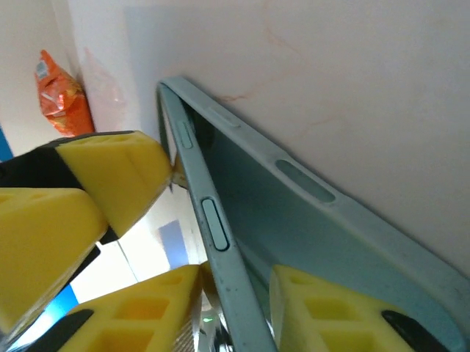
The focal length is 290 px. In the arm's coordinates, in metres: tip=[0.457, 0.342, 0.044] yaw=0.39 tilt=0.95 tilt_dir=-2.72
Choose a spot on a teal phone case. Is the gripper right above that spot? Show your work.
Teal phone case: pixel (294, 213)
Where the gripper would land: (299, 244)
Offset right in the picture ≈ -0.003 m
Offset up in the picture ≈ 0.014 m
Picture right, in the arm's axes = (cos(yaw), sin(yaw)) = (cos(0.39), sin(0.39)) = (0.925, 0.380)
Picture up, in the arm's axes = (-sin(yaw), cos(yaw)) = (-0.380, 0.925)
Move = offset right * picture right + offset up * picture up = -0.003 * (0.925, 0.380) + 0.014 * (-0.380, 0.925) = (-0.008, 0.012) m
Goal = tip + move = (0.457, 0.342) + (-0.008, 0.012) = (0.449, 0.354) m
Length of the move = sqrt((-0.008)^2 + 0.012^2) = 0.014 m
Lined up (within 0.02 m)? 0.014 < 0.02, so yes
